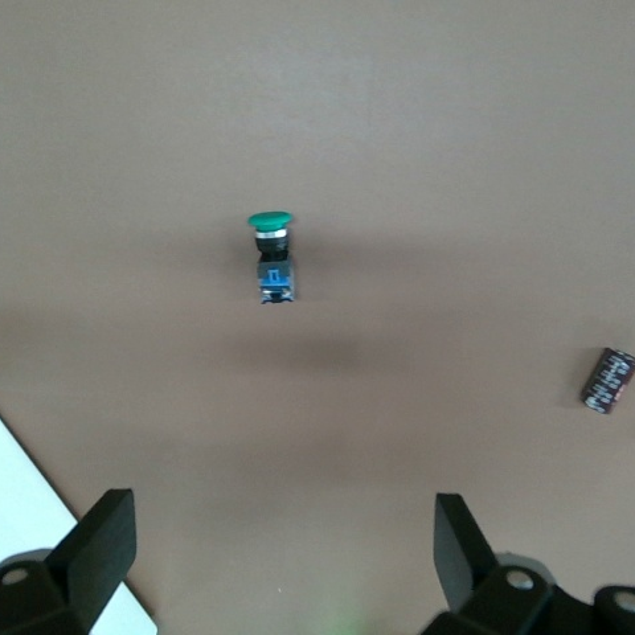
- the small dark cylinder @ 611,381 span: 6.4 cm
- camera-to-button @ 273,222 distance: 44.0 cm
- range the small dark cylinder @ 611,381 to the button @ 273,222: 36.3 cm
